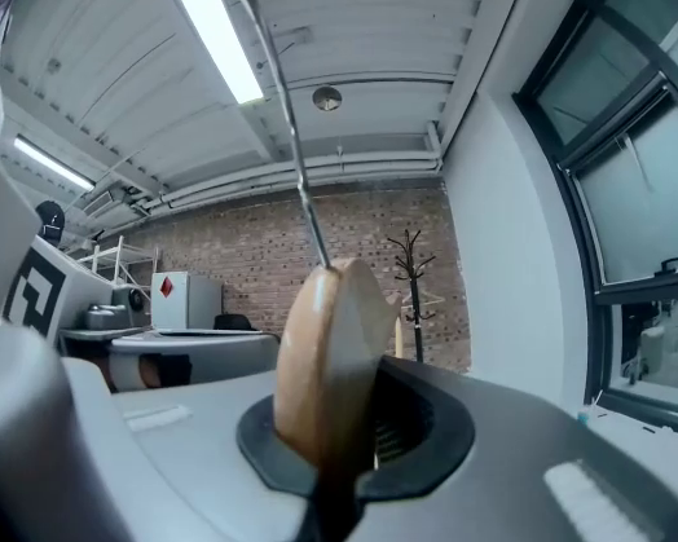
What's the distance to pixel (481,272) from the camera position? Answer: Approx. 139.2 centimetres.
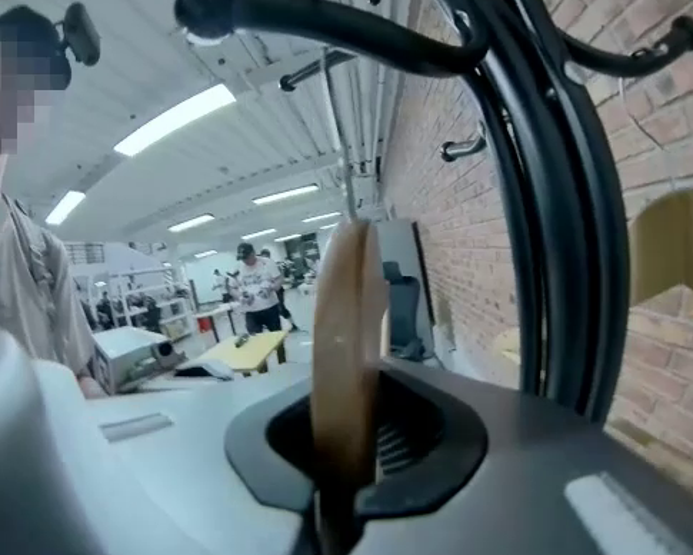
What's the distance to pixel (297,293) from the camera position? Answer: Approx. 413.9 centimetres.
